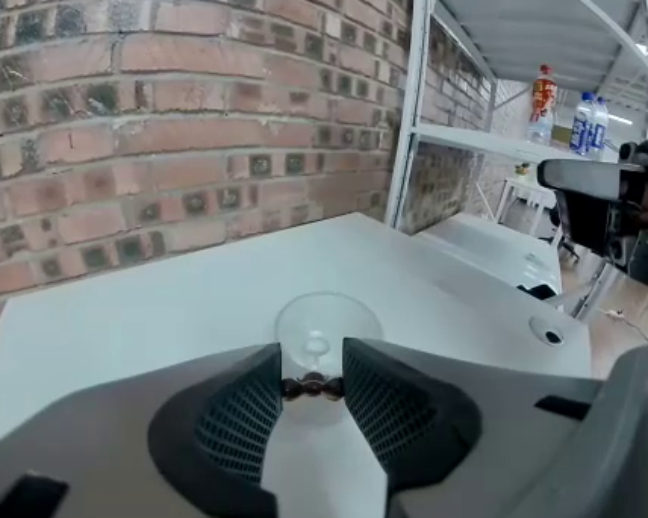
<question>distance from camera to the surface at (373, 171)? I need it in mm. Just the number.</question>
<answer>624</answer>
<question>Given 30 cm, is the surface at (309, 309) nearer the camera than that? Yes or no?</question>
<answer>yes</answer>
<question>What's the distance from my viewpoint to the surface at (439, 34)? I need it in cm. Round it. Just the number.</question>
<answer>52</answer>
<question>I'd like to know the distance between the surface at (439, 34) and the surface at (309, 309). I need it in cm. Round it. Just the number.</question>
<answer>98</answer>
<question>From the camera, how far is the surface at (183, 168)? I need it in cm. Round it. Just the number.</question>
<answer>32</answer>
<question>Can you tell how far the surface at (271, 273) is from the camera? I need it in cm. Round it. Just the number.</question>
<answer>38</answer>
